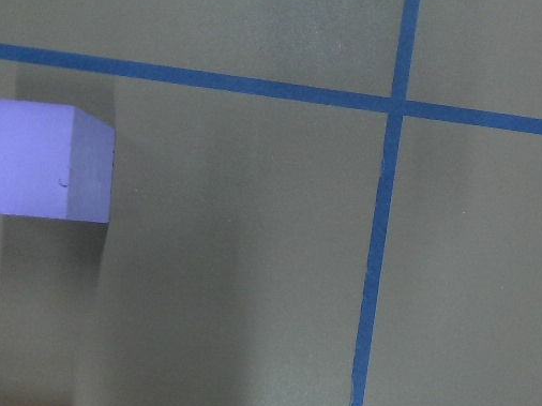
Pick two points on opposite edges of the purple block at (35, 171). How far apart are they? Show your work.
Real span ≈ 5.9 cm
Endpoints: (32, 215), (41, 103)
Span in pixels = √((41 − 32)² + (215 − 103)²) = 112 px
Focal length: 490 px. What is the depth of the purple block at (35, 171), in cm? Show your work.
Depth = focal length × real span / span in pixels = 490 × 5.9 / 112 = 25.8 cm
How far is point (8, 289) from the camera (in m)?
0.319
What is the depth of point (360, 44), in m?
0.322
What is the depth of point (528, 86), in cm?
32.6
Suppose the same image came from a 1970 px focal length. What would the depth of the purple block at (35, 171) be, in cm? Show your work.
Depth = focal length × real span / span in pixels = 1970 × 5.9 / 112 = 103.8 cm
